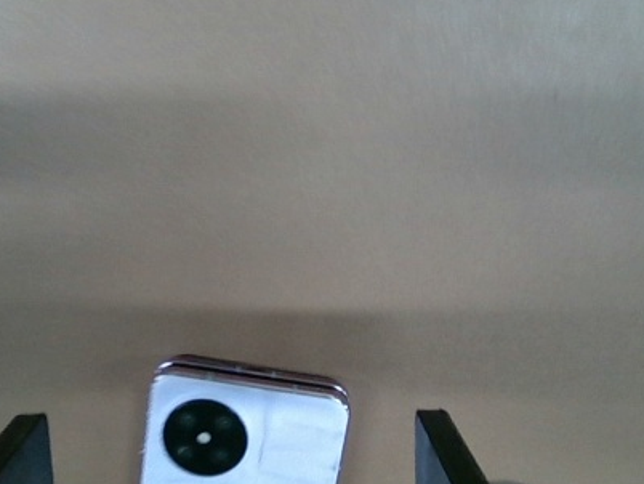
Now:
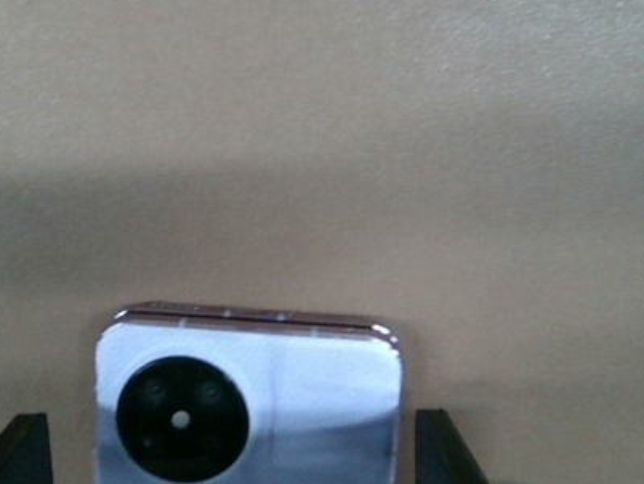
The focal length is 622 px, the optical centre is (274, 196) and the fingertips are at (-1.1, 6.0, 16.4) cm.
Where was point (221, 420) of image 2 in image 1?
[229, 440]
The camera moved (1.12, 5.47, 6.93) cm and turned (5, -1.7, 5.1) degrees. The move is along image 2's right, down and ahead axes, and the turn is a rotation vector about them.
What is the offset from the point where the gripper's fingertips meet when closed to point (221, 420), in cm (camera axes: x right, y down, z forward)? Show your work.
Same point in image 1: (229, 440)
Lens distortion: small
Corrected for the turn = (229, 440) rotated by (-5, 1.7, -5.1) degrees = (271, 507)
Shift in y = 507 − 420 = 87 px
Pixels from centre = 507 − 196 = 311 px
Depth = (focal length × move down − pixels from centre × move ahead) ÷ shift = (622 × 5.47 − 311 × 6.93) ÷ 87 = (3402.34 − 2155.23) ÷ 87 = 1247.11 ÷ 87 = 14.3 cm
Right of the camera = (x − centre x) × depth ÷ focal length = (221 − 274) × 14.3 ÷ 622 = -1.2 cm
Down from the camera = (y − centre y) × depth ÷ focal length = (420 − 196) × 14.3 ÷ 622 = 5.1 cm
From the fingertips = (right, down, depth) − fingertips = (-1.2, 5.1, 14.3) − (-1.1, 6.0, 16.4) = (-0.1, -0.9, -2.1) cm
If I closed now, would that point be between the fingertips? maybe
